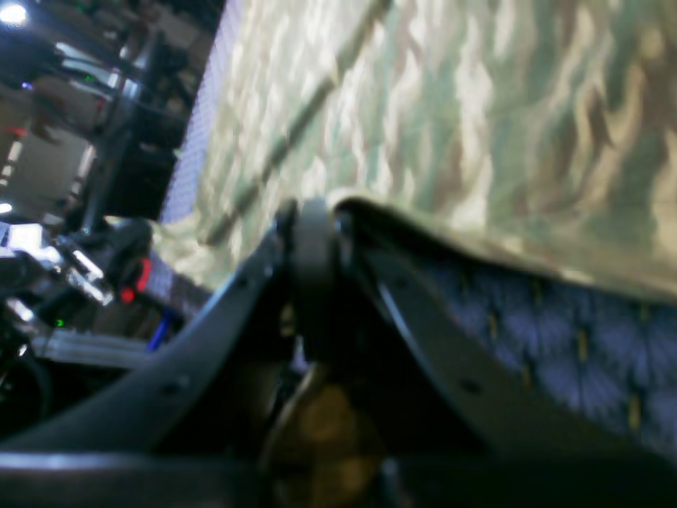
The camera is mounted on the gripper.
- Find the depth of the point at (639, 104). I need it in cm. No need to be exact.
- 17 centimetres
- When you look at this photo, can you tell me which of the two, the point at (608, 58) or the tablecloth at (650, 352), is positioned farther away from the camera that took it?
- The point at (608, 58)
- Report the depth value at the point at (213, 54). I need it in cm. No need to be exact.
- 77 centimetres
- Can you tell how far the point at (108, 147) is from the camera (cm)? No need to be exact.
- 90 centimetres
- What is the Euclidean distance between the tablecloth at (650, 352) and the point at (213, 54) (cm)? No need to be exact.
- 85 centimetres
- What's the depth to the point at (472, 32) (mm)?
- 259 millimetres
